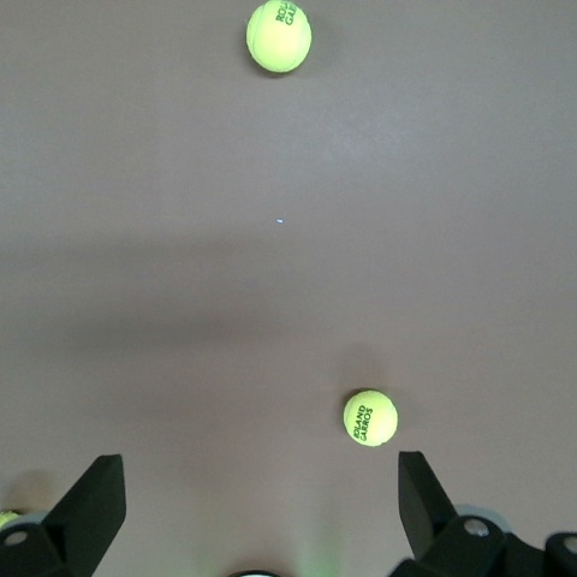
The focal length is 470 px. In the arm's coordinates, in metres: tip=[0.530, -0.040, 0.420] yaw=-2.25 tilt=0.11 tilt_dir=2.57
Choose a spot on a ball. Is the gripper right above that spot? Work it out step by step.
Ball: pixel (278, 27)
Spot straight below the gripper: (276, 262)
Error right in the picture ≈ 0.007 m
Error up in the picture ≈ 0.250 m
Picture right, in the arm's axes = (cos(yaw), sin(yaw)) = (cos(-2.25), sin(-2.25)) = (-0.628, -0.778)
Picture up, in the arm's axes = (-sin(yaw), cos(yaw)) = (0.778, -0.628)
Move = error right · picture right + error up · picture up = 0.007 · (-0.628, -0.778) + 0.250 · (0.778, -0.628) = (0.190, -0.162) m
Goal = tip + move = (0.530, -0.040) + (0.190, -0.162) = (0.720, -0.202) m
Distance to move = √(0.190² + (-0.162)²) = 0.250 m
Lined up (within 0.02 m)? 0.250 ≥ 0.02, so no
